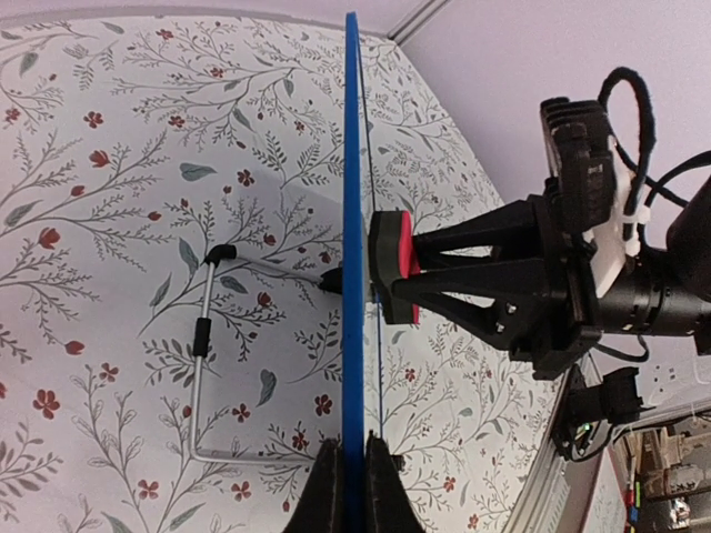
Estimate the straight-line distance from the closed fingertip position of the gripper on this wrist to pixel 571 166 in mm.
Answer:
119

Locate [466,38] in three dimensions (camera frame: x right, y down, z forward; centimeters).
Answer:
(22.6, -44.3, 64.0)

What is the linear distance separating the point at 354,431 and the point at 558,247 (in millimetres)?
144

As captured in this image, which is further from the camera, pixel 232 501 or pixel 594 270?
pixel 232 501

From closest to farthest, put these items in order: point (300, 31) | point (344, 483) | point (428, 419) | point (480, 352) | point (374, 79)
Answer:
point (344, 483) → point (428, 419) → point (480, 352) → point (300, 31) → point (374, 79)

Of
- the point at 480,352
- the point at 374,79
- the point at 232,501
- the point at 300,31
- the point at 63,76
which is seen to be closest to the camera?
the point at 232,501

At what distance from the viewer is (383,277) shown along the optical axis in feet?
0.627

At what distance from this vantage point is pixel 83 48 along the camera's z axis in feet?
0.811

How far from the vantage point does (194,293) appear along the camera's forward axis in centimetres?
24.9

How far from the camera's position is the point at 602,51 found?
49.2 centimetres

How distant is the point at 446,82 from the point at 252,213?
580mm

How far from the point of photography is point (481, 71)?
64.7 centimetres

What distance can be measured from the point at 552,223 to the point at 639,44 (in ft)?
1.912

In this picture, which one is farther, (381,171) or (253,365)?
(381,171)

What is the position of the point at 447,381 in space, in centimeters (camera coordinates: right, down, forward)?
(10.0, 12.6, 37.8)

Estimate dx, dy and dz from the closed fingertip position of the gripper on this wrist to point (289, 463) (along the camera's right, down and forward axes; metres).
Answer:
(-0.045, 0.092, 0.148)

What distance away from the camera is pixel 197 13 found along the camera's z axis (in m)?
0.357

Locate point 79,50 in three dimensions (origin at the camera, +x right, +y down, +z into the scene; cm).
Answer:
(-24.6, -19.1, 24.4)

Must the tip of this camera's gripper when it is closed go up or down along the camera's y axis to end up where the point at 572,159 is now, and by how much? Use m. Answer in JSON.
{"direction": "up", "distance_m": 0.088}

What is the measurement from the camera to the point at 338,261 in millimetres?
347

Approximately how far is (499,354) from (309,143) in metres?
0.351

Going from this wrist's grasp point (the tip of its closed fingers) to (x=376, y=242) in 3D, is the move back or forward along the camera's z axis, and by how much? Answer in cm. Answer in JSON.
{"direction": "forward", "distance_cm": 9.4}

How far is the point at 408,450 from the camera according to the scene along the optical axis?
0.311 metres

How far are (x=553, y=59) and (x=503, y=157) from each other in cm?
21.8

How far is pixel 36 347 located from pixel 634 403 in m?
0.693

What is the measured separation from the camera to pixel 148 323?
0.220 meters

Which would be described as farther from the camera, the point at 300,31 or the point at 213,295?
the point at 300,31
